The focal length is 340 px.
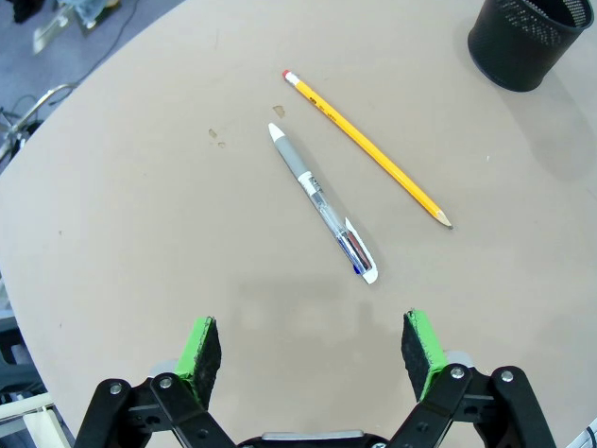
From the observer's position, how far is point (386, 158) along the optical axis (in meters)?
0.244

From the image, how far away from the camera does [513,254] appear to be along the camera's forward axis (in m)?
0.223

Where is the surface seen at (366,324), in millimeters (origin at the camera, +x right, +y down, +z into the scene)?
(48, 72, 234)

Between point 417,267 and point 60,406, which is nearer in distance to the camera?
point 417,267

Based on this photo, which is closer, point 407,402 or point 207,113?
point 407,402

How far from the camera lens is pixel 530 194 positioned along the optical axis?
22.7 cm

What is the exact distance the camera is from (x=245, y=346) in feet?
0.803

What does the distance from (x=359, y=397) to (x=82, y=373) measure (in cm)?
25.9

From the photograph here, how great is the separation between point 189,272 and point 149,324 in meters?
0.059

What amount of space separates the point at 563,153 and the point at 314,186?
0.716 ft

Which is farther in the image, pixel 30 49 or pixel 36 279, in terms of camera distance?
pixel 30 49

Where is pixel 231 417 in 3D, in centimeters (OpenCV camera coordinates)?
(-5.3, 15.3, 23.8)

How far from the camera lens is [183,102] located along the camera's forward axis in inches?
11.11

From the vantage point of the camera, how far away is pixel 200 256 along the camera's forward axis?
26.0 cm

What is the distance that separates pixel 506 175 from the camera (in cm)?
23.2

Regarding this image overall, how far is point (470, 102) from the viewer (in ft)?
0.801

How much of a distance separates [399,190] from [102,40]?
1.864 m

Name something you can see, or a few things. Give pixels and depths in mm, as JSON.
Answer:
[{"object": "yellow pencil", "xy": [366, 147], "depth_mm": 248}, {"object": "white pen", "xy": [322, 202], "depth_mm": 245}, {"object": "pen holder", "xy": [526, 40], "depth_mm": 179}]
